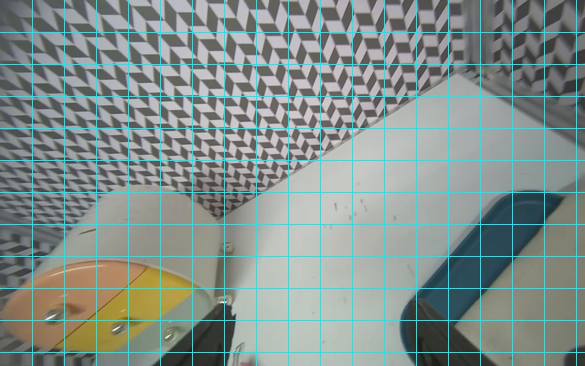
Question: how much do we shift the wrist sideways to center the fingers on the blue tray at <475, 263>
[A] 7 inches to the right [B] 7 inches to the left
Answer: A

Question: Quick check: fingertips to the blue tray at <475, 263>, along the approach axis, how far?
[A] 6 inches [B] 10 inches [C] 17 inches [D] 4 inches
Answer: D

